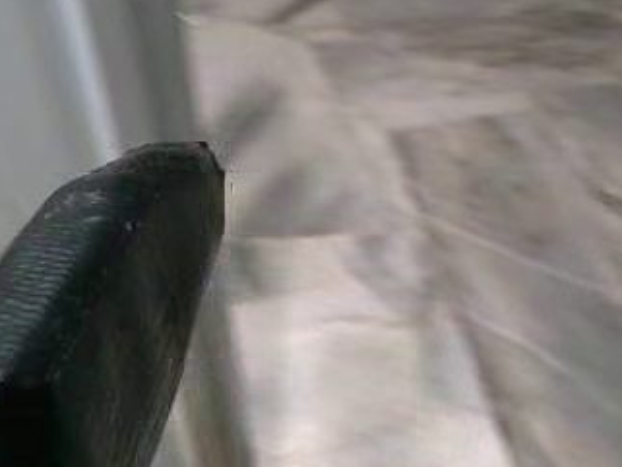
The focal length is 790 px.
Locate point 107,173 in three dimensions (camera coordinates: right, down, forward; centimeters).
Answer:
(-2.1, -0.7, 8.6)

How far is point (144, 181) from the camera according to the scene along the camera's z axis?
0.084m

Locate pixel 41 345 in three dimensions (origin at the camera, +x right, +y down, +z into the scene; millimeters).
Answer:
(-20, 8, 64)

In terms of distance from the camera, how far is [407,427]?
1007 millimetres

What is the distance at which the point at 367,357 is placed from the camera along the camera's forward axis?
1.078 metres

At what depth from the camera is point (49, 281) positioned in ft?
0.224

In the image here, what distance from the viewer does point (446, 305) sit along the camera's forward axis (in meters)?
1.134

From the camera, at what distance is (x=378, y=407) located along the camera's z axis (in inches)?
40.47

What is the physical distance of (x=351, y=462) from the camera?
38.62 inches

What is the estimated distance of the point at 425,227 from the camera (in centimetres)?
124.7

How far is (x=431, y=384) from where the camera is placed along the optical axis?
1.046m

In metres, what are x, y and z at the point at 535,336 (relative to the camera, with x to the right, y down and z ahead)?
(0.311, 0.143, 1.091)
